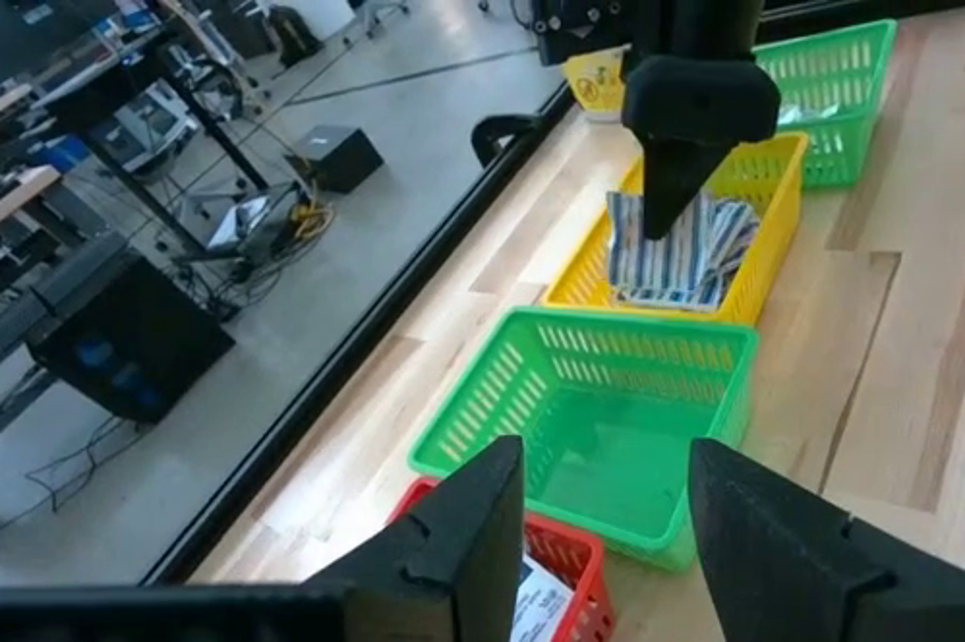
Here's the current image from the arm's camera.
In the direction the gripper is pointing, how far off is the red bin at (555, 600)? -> Approx. 0.103 meters
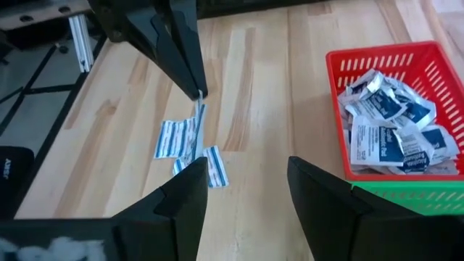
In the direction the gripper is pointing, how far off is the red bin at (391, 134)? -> Approx. 0.102 meters
